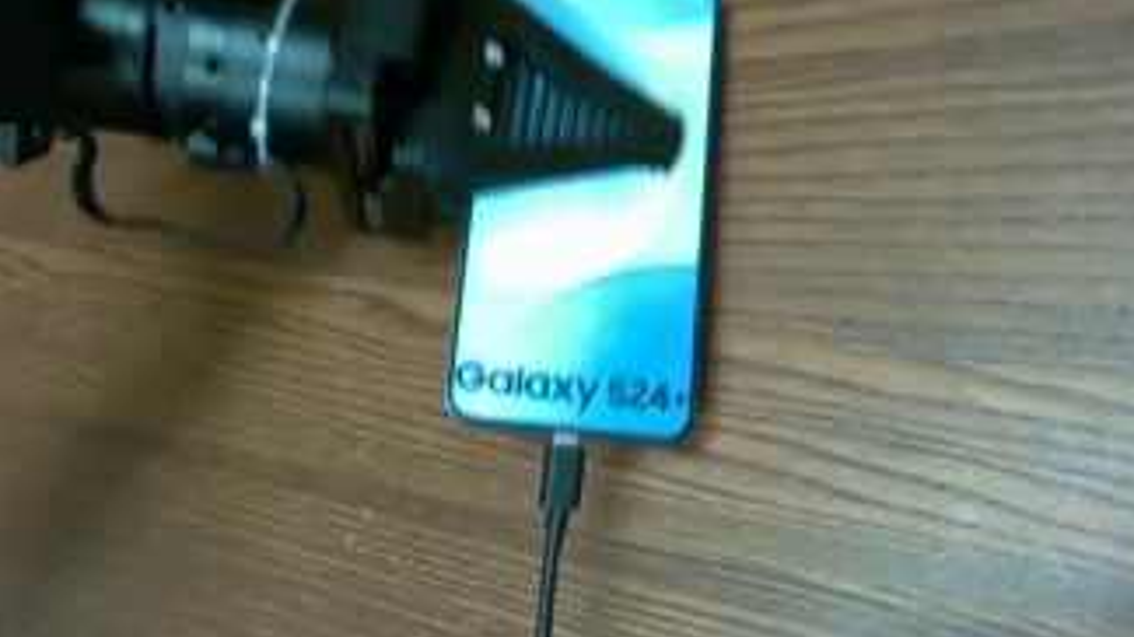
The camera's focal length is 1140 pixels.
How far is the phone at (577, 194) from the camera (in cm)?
35.4
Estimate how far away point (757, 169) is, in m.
0.372
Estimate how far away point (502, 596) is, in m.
0.383
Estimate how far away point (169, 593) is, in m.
0.442
